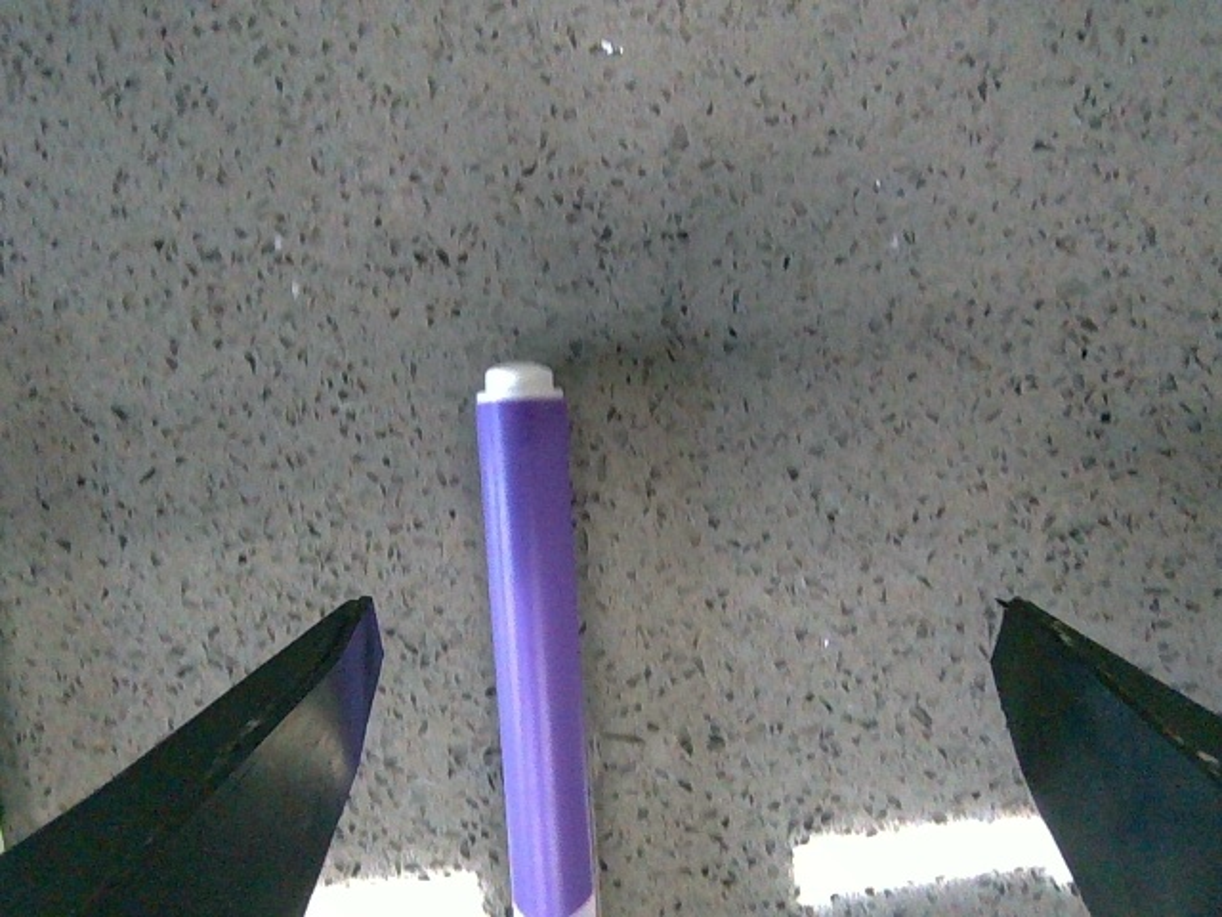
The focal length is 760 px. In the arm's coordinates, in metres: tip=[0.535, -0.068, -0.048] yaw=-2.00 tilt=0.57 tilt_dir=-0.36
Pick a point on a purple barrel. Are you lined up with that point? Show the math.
Purple barrel: at (533, 671)
Going straight down, the gripper lands at: (664, 593)
Offset right in the image ≈ -0.023 m
Offset up in the image ≈ -0.013 m
Image right, in the arm's axes = (cos(yaw), sin(yaw)) = (cos(-2.00), sin(-2.00)) = (-0.416, -0.909)
Image up, in the arm's axes = (-sin(yaw), cos(yaw)) = (0.909, -0.416)
Move = offset right · image right + offset up · image up = -0.023 · (-0.416, -0.909) + (-0.013) · (0.909, -0.416) = (-0.002, 0.026) m
New position = tip + move = (0.535, -0.068) + (-0.002, 0.026) = (0.533, -0.042) m
Distance to move = √((-0.002)² + 0.026²) = 0.026 m
Lined up (within 0.02 m)? 0.026 ≥ 0.02, so no
